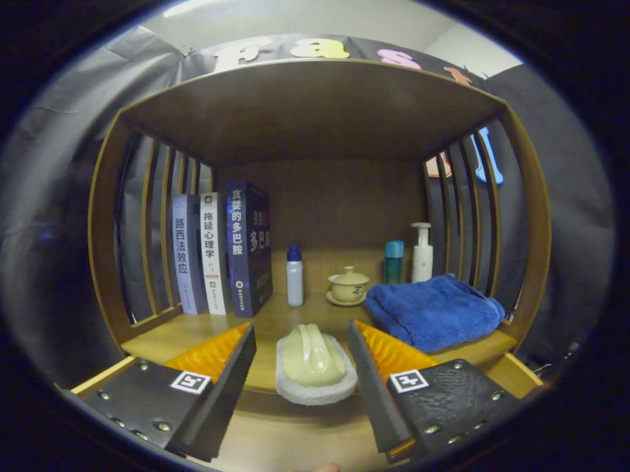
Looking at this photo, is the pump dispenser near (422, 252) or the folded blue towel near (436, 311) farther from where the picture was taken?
The pump dispenser
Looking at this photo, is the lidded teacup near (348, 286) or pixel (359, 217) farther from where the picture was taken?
Pixel (359, 217)
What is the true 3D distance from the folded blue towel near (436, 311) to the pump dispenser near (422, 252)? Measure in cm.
22.3 cm
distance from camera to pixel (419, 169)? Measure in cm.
49.0 cm
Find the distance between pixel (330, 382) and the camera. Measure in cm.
13.7 cm
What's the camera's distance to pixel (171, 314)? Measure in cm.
28.4 cm
